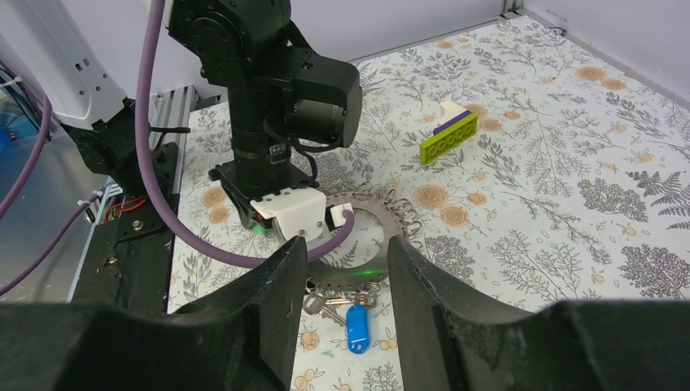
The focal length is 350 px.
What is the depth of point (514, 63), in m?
0.600
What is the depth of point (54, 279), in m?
0.454
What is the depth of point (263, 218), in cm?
33.4
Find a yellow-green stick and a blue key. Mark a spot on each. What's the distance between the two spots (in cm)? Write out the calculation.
Yellow-green stick: pixel (449, 137), depth ≈ 47.2 cm
Blue key: pixel (356, 324), depth ≈ 33.6 cm
Offset in the image plane ≈ 24.0 cm
Depth offset = 47.2 - 33.6 = 13.6 cm
Total distance = √(offset in the image plane² + depth offset²) = √(24.0² + 13.6²) = 27.6 cm
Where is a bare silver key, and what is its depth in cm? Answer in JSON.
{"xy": [321, 305], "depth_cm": 36.9}
